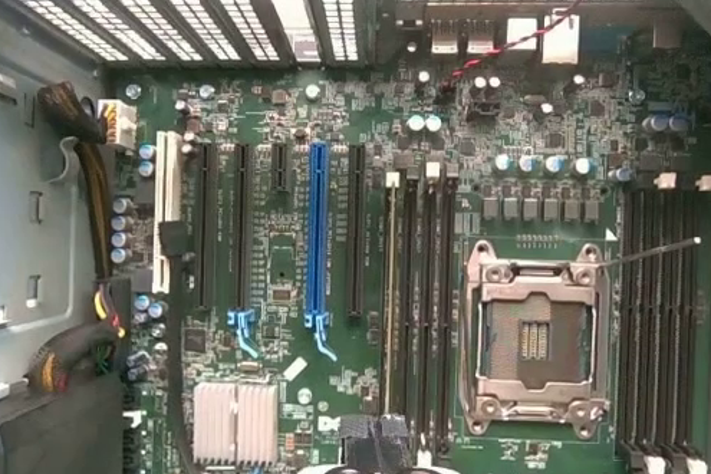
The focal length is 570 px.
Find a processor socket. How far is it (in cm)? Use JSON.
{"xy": [533, 322], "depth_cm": 29.6}
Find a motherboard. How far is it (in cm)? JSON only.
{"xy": [415, 247], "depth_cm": 30.1}
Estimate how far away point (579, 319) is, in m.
0.295
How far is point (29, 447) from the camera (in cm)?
21.3
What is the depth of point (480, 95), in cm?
29.9
